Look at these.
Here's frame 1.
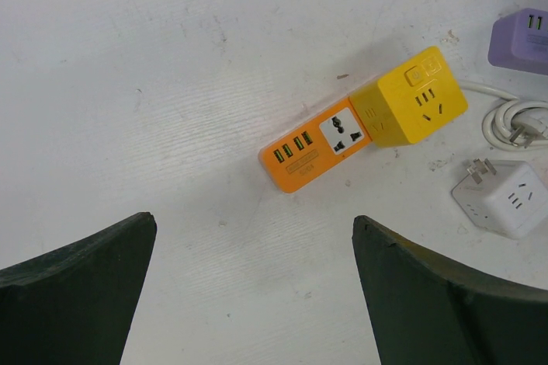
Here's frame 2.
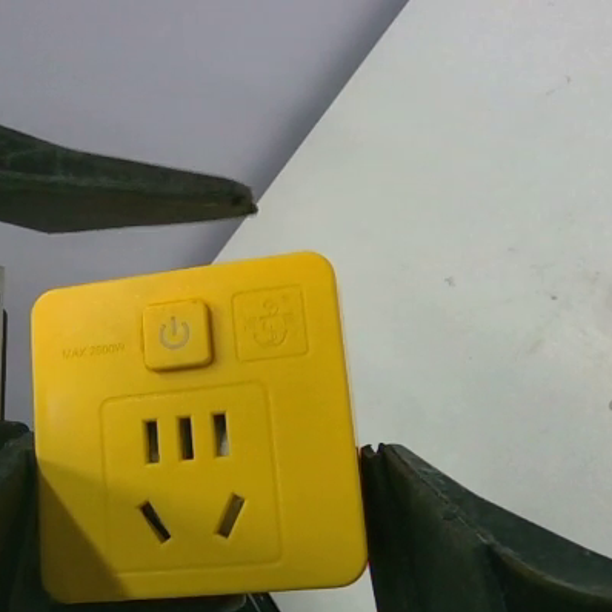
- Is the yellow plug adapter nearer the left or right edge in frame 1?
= right
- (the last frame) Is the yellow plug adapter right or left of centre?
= left
